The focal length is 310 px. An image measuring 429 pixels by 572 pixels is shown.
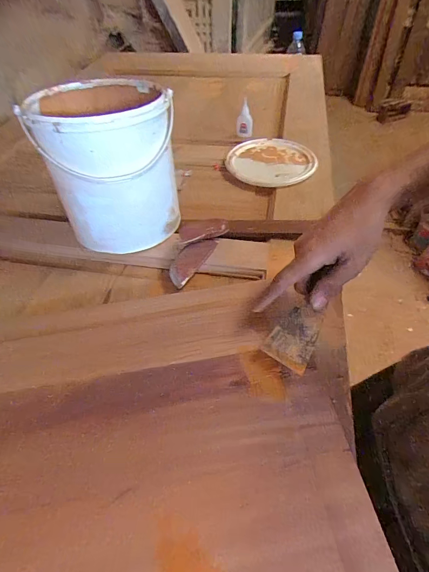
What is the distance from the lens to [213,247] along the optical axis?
1.517 ft

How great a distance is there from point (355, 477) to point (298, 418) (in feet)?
0.206

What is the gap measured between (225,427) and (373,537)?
0.138 metres

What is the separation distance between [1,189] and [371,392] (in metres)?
0.794

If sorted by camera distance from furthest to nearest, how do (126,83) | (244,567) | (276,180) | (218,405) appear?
1. (276,180)
2. (126,83)
3. (218,405)
4. (244,567)

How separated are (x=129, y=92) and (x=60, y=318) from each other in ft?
1.129

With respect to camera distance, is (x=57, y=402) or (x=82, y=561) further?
(x=57, y=402)

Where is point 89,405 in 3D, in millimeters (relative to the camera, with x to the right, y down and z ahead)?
(-126, 120, 313)

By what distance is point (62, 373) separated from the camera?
33.7 centimetres

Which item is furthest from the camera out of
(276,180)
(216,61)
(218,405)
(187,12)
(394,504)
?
(187,12)

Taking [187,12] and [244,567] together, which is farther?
[187,12]

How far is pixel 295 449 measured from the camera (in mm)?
277

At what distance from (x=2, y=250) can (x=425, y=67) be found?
8.057ft

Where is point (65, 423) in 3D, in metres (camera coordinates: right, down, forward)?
(-0.146, 0.134, 0.303)

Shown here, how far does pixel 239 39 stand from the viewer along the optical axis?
1.927 m

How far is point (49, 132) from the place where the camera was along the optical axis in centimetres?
34.9

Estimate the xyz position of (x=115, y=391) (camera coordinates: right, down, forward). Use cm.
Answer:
(-10.3, 10.9, 32.1)

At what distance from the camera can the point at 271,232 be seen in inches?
19.01

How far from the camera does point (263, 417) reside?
11.65 inches

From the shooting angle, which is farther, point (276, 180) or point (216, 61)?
point (216, 61)

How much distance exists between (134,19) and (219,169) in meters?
1.371

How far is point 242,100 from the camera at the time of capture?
41.48 inches

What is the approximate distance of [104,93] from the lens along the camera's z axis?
463 mm
